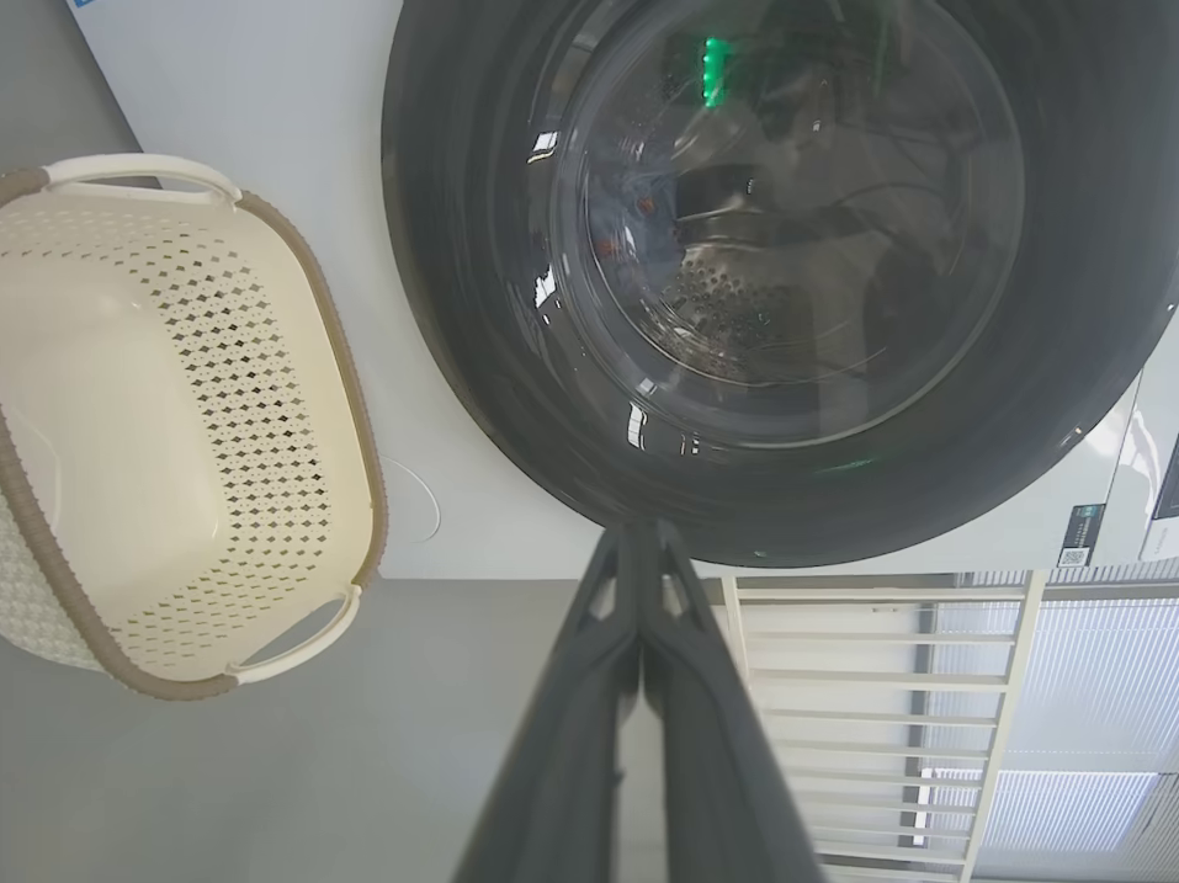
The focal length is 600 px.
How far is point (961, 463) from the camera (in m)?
0.41
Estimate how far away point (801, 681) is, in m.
1.61
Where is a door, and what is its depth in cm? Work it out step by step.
Pixel: (461, 248)
Endpoints: (403, 284), (1174, 284)
Apparent span = 1174 - 403 = 771 px
True span ≈ 46.0 cm
Depth = focal length * true span / apparent span = 600 * 46.0 / 771 = 35.8 cm
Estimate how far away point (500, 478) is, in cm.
52.9
